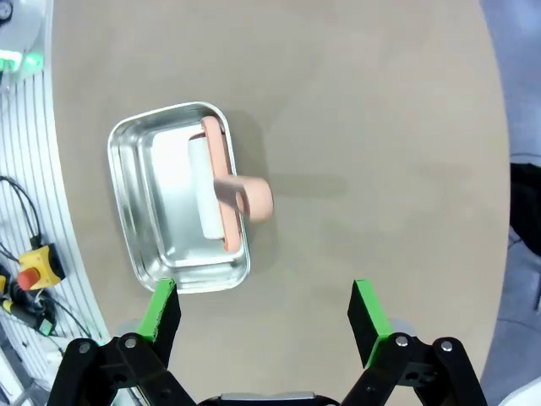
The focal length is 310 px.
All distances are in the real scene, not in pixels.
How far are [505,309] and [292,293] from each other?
1.559 m

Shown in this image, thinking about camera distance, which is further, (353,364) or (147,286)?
(353,364)

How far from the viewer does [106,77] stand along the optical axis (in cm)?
31.5

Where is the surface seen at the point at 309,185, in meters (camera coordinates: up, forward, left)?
(0.025, 0.335, -0.042)

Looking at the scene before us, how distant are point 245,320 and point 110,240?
201mm

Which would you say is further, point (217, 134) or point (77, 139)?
point (77, 139)

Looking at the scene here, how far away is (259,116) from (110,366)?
0.287 metres

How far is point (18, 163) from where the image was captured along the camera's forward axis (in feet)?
1.592

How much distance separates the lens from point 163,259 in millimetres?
349

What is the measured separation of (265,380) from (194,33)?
459mm

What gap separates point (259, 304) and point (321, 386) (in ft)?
0.553

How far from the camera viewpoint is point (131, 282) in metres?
0.366

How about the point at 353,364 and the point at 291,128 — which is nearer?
the point at 291,128

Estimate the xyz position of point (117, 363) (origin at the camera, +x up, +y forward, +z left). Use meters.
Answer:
(-0.051, 0.083, 0.050)

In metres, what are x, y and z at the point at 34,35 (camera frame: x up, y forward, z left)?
(0.350, 0.413, 0.483)

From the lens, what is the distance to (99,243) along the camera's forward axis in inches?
14.05

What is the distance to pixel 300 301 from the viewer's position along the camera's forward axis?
364 mm

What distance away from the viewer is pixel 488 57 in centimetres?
29.3

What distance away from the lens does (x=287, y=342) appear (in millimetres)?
377

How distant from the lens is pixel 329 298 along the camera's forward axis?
0.362 m

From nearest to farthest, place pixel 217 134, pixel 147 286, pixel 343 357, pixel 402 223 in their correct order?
pixel 217 134, pixel 147 286, pixel 402 223, pixel 343 357

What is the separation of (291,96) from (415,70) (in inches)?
5.94

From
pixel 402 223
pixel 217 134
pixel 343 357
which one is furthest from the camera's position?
pixel 343 357
